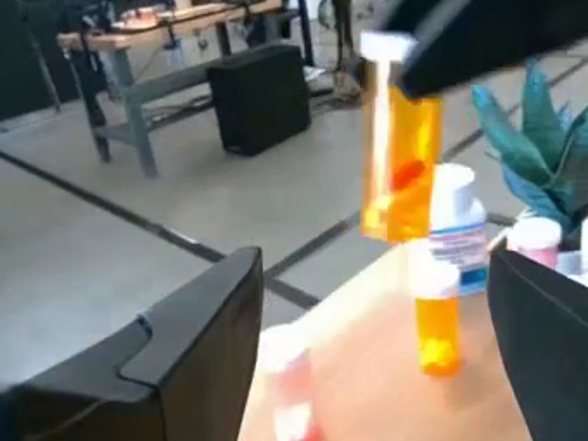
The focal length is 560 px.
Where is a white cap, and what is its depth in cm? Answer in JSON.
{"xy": [536, 232], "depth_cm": 33.4}
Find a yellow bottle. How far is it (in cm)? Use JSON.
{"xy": [407, 121], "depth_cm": 16.1}
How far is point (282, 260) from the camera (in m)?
2.372
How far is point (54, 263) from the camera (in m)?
2.577
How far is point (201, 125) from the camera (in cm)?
421.9
